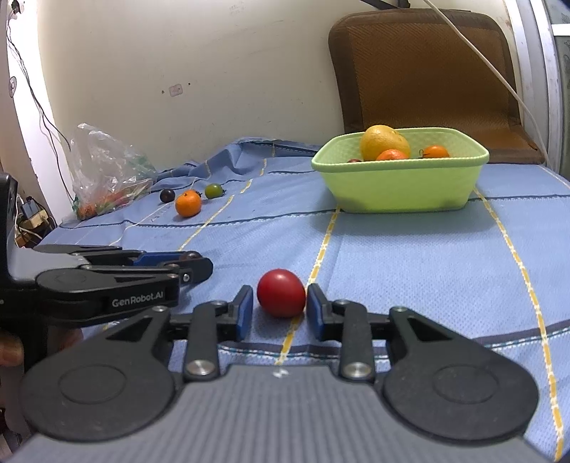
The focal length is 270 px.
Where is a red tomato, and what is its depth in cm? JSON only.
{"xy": [281, 293], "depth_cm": 13.6}
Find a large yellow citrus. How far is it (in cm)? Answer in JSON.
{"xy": [385, 142], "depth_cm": 28.2}
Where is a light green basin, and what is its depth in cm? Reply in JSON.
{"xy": [399, 185], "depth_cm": 20.9}
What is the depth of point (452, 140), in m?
0.279
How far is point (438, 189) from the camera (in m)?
0.198
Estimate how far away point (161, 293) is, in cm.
14.0
